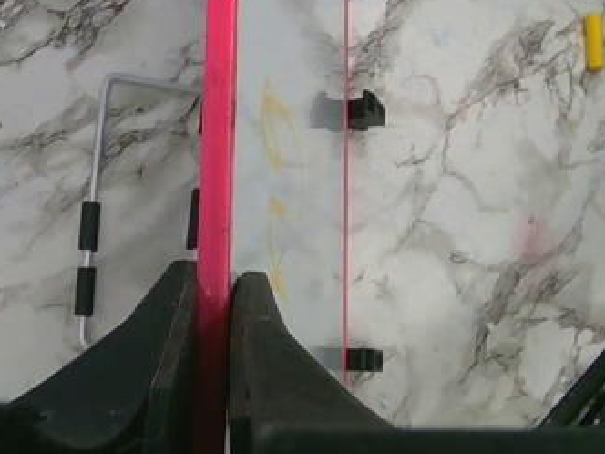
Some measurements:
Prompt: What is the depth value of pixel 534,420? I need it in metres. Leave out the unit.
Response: 0.493

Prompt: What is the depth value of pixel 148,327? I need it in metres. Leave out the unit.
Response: 0.106

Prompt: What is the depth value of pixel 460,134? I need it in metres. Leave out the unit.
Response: 0.496

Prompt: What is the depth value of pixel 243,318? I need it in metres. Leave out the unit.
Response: 0.113

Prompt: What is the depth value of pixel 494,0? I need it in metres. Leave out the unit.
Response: 0.523

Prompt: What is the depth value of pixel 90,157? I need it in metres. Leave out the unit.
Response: 0.386

